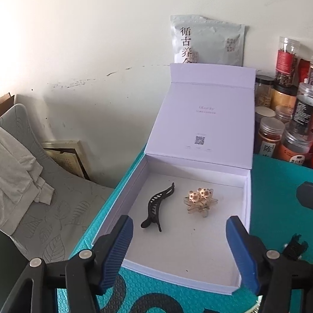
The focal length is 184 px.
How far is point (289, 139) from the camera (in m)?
0.365
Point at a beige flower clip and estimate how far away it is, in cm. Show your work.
Pixel: (198, 201)
Endpoints: (187, 208), (213, 197)
Apparent size = sqrt((213 - 187)^2 + (208 - 197)^2) = 28 px
Real size: about 5.3 cm
Distance = focal length * real size / apparent size = 184 * 5.3 / 28 = 34.8 cm
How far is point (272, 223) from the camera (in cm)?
31.7
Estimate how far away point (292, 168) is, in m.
0.379
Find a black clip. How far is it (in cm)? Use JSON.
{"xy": [157, 207], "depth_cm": 34.5}
